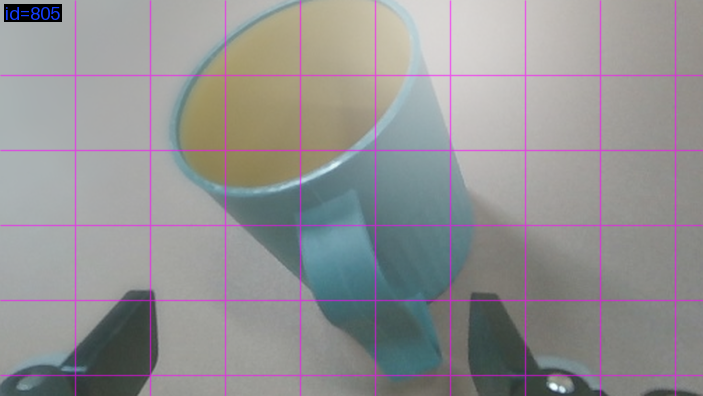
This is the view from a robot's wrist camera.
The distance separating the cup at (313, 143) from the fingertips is 82 millimeters.
